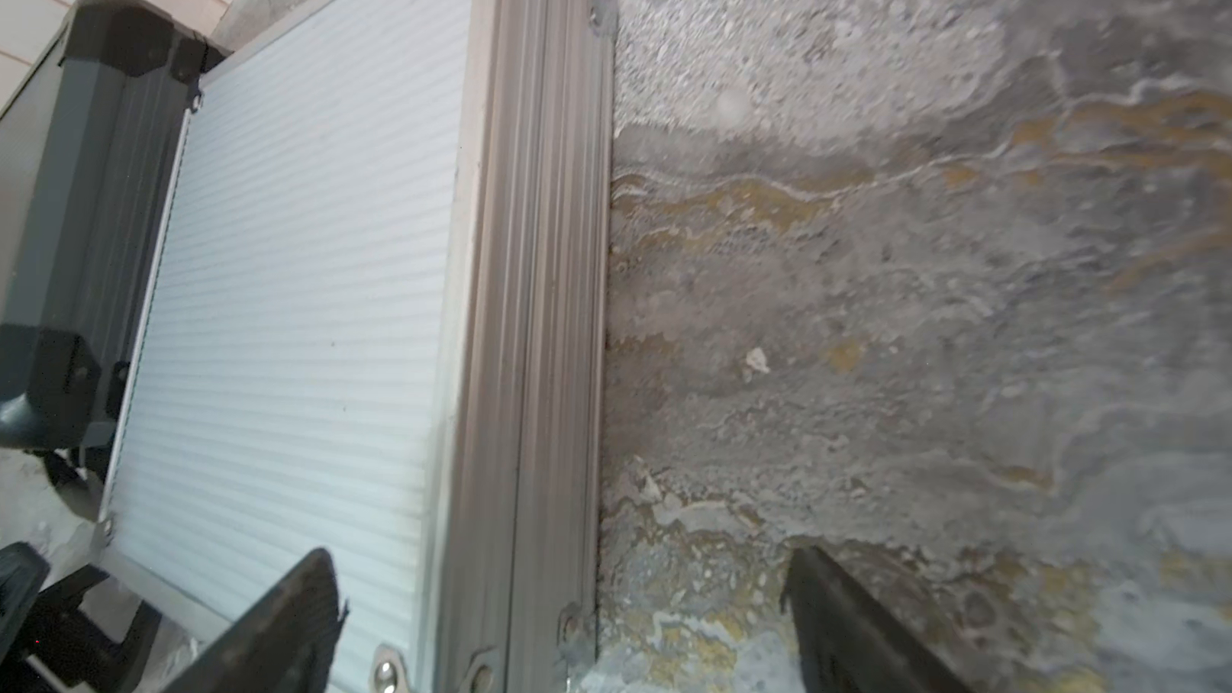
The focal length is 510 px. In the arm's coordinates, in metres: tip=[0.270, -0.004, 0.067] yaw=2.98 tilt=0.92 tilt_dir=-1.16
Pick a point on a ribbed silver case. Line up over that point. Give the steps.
Ribbed silver case: pixel (361, 402)
Spot straight below the gripper: (696, 537)
Gap right in the picture ≈ -0.065 m
Gap up in the picture ≈ 0.032 m
Picture right, in the arm's axes = (cos(yaw), sin(yaw)) = (cos(2.98), sin(2.98)) = (-0.987, 0.161)
Picture up, in the arm's axes = (-sin(yaw), cos(yaw)) = (-0.161, -0.987)
Move = gap right · picture right + gap up · picture up = -0.065 · (-0.987, 0.161) + 0.032 · (-0.161, -0.987) = (0.059, -0.042) m
Target = tip + move = (0.270, -0.004) + (0.059, -0.042) = (0.329, -0.046) m
Length of the move = √(0.059² + (-0.042)²) = 0.072 m
Lined up already (within 0.02 m)? 0.072 ≥ 0.02, so no
